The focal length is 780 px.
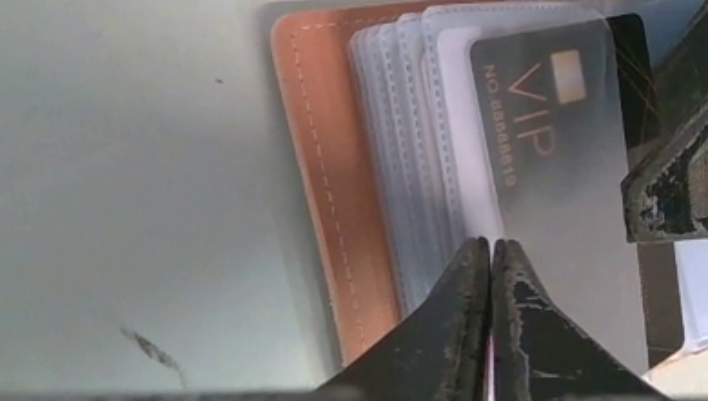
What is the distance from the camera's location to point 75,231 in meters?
0.136

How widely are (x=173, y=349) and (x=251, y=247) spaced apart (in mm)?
22

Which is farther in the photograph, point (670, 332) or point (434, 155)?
point (670, 332)

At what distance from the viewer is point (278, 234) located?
153 millimetres

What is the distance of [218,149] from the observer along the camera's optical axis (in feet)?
0.481

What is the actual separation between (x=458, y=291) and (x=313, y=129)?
51mm

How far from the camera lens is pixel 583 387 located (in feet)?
0.259

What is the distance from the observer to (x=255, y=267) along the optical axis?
150mm

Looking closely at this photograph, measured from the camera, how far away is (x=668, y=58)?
0.175 m

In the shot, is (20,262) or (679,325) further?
(679,325)

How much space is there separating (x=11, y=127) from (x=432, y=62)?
0.069 metres

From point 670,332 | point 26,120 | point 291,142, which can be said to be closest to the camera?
point 26,120

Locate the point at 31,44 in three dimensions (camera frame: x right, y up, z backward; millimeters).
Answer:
(-50, 25, -132)

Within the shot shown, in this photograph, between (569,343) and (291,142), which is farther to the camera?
(291,142)

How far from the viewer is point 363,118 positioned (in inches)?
6.06

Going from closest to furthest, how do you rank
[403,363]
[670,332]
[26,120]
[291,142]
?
[403,363], [26,120], [291,142], [670,332]

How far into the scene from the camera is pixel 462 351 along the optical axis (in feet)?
0.305

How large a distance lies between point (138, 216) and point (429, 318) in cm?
6.0

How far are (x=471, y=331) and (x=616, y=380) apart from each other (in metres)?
0.023

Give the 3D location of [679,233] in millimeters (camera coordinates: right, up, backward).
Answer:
(64, -7, -145)

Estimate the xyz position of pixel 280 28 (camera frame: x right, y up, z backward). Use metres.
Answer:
(-0.013, 0.032, -0.149)

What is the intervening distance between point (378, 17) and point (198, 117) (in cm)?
4.2

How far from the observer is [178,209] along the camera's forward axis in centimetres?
14.3
